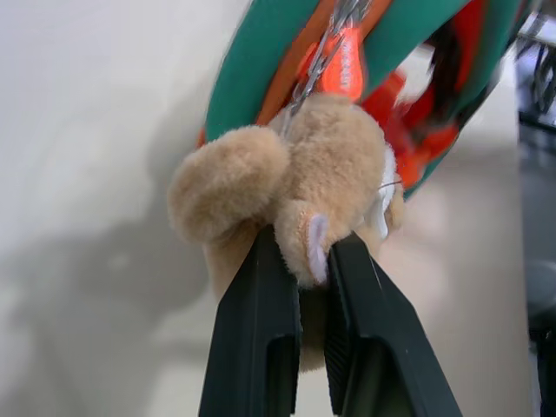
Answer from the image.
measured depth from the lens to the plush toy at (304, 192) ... 3 in.
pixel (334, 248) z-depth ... 3 in.
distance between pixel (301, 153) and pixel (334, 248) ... 1 in.
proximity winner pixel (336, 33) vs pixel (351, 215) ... Pixel (351, 215).
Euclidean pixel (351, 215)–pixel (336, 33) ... 3 in.
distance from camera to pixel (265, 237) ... 3 in.
